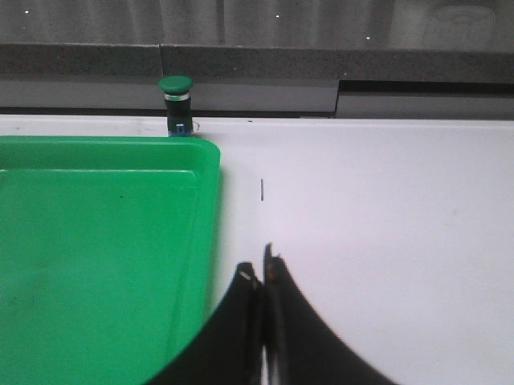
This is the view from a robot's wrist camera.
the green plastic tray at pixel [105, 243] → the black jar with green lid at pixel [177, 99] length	17.9 centimetres
